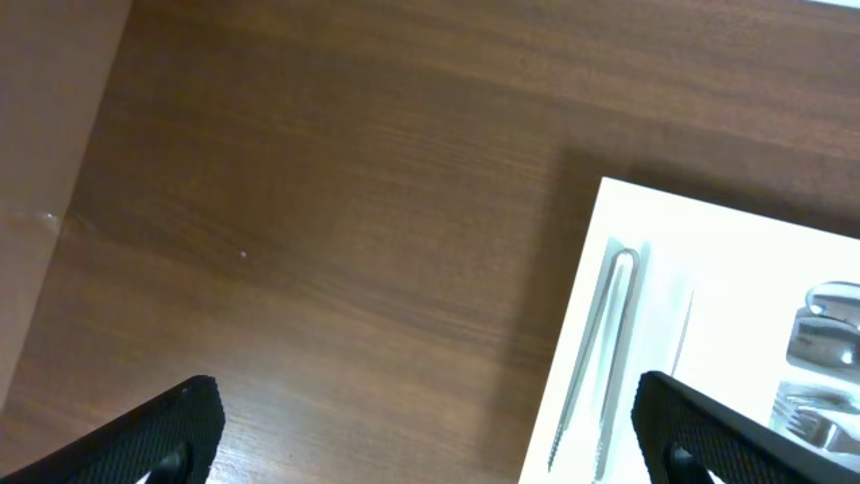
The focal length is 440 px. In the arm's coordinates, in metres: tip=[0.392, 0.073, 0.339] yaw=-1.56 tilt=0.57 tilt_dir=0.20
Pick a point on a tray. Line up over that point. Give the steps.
Tray: at (672, 335)
Where the gripper would land: (471, 312)
Gap right in the image ≈ 0.191 m
Gap up in the image ≈ -0.018 m
Image right, in the arm's axes = (cos(yaw), sin(yaw)) = (cos(-1.56), sin(-1.56)) = (0.011, -1.000)
Image up, in the arm's axes = (-sin(yaw), cos(yaw)) = (1.000, 0.011)
Move = gap right * image right + gap up * image up = 0.191 * (0.011, -1.000) + (-0.018) * (1.000, 0.011) = (-0.016, -0.191) m
Goal = tip + move = (0.392, 0.073) + (-0.016, -0.191) = (0.376, -0.118) m
Distance to move = sqrt((-0.016)^2 + (-0.191)^2) = 0.192 m
Lined up before moving (within 0.02 m)? 0.192 >= 0.02, so no
